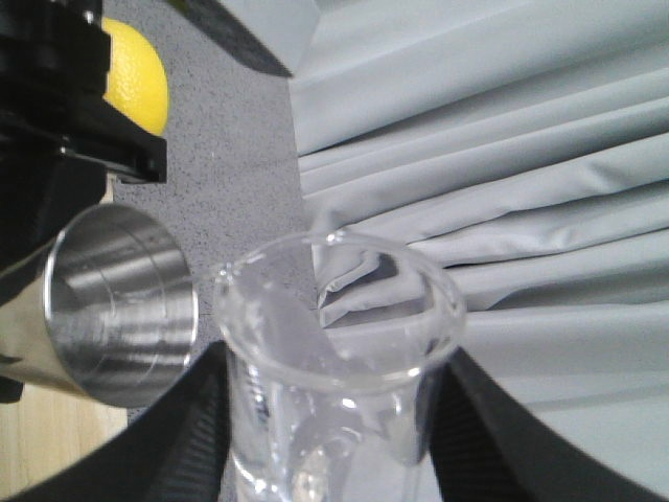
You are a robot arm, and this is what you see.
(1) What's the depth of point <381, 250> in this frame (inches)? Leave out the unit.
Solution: 4.5
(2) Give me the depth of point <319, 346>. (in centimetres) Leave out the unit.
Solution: 10.9
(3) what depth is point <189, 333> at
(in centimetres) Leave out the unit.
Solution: 13.2
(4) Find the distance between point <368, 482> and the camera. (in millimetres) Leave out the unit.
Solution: 89
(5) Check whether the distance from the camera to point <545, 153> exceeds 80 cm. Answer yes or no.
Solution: no
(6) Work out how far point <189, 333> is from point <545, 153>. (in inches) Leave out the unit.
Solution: 20.3
